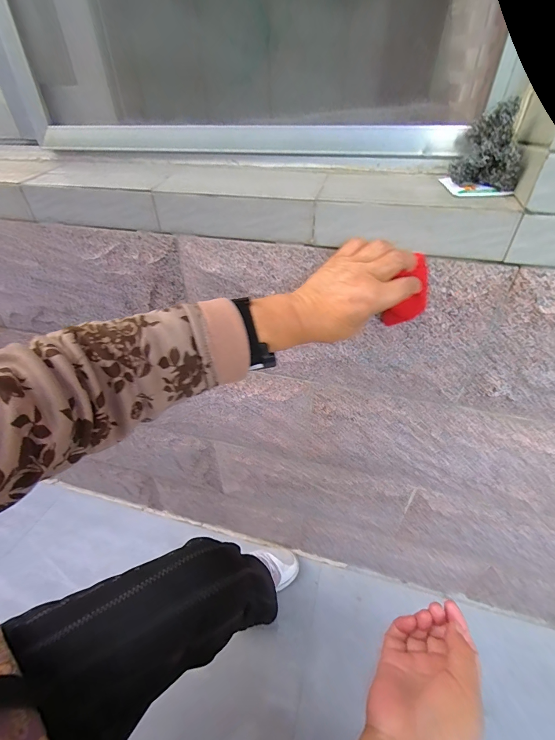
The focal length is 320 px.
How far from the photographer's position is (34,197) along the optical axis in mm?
439

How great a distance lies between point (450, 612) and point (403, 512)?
0.340m

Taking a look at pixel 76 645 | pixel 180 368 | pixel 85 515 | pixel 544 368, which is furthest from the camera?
pixel 85 515

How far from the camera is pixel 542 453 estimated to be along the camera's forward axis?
45.2 centimetres

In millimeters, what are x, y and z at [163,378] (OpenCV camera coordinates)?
(-102, 8, 290)

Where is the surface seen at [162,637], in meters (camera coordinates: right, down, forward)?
(-0.125, 0.290, 0.341)

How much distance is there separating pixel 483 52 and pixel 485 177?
0.271 metres

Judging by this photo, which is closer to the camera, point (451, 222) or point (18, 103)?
point (451, 222)

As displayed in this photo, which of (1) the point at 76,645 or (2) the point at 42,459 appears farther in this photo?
(1) the point at 76,645

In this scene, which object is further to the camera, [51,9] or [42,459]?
[51,9]

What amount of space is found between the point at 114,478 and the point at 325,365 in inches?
27.49

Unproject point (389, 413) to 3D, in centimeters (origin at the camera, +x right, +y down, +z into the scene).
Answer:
(16.9, 6.6, 48.7)

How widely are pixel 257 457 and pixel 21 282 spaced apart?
19.87 inches

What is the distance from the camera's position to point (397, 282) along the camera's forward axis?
0.322 meters

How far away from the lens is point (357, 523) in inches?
27.01

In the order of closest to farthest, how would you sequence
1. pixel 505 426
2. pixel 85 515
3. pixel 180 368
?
pixel 180 368
pixel 505 426
pixel 85 515

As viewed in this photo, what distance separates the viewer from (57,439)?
22.2 cm

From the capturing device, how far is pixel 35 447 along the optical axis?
8.58 inches

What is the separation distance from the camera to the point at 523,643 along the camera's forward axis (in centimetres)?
68.9

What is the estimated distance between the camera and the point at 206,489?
77.6 cm

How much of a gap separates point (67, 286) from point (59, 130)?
8.46 inches

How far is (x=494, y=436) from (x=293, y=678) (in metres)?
0.666

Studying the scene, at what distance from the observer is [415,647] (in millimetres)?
300
